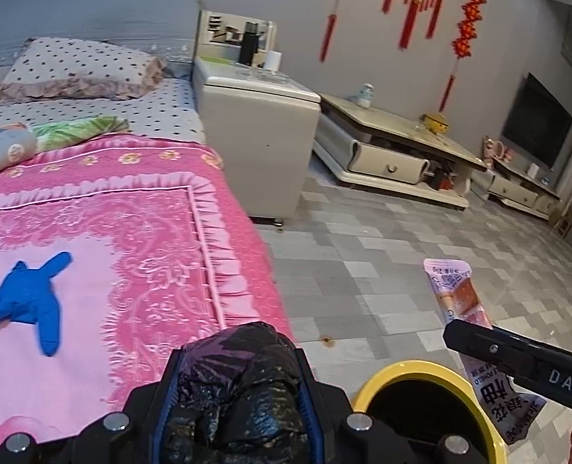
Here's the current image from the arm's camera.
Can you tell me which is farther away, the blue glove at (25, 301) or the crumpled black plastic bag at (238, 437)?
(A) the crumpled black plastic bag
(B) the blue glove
B
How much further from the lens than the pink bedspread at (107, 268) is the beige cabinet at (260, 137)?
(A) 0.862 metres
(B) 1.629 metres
A
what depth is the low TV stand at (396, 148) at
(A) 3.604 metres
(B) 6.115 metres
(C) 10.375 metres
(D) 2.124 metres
D
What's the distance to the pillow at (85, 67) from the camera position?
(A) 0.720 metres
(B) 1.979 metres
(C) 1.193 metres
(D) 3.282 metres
C
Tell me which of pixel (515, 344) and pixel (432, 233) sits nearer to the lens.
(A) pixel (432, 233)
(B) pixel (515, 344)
B
